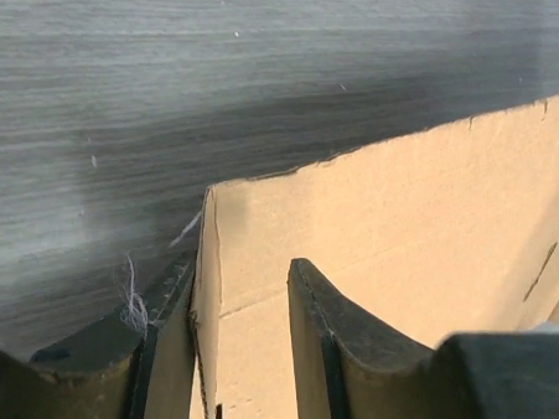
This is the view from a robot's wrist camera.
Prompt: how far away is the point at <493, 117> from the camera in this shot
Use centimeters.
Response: about 23.1 centimeters

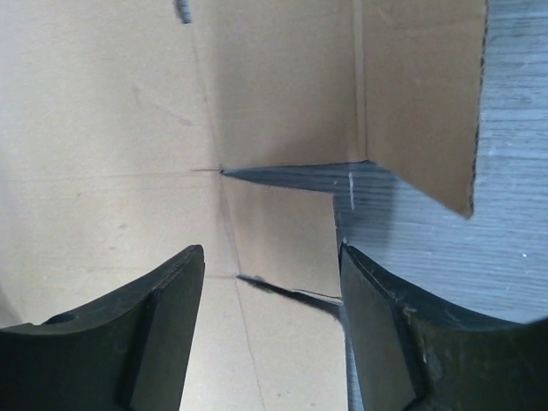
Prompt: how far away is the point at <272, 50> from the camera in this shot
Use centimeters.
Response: about 13.2 centimeters

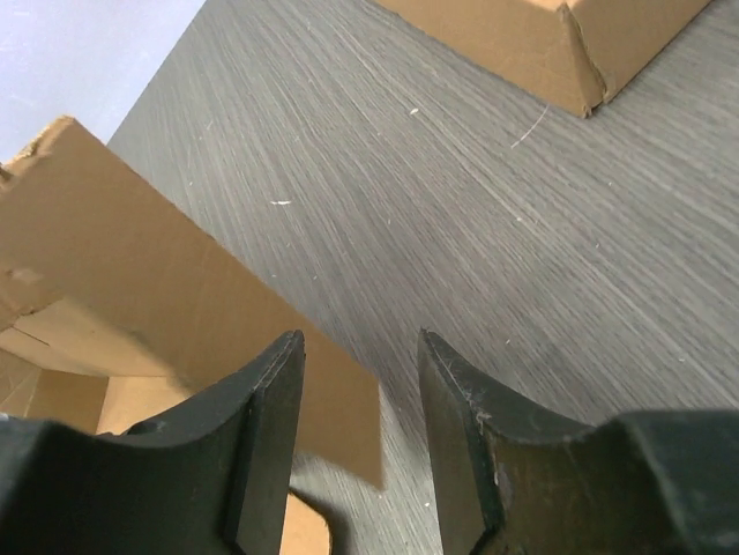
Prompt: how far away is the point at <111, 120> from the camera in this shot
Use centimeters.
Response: about 71.2 centimeters

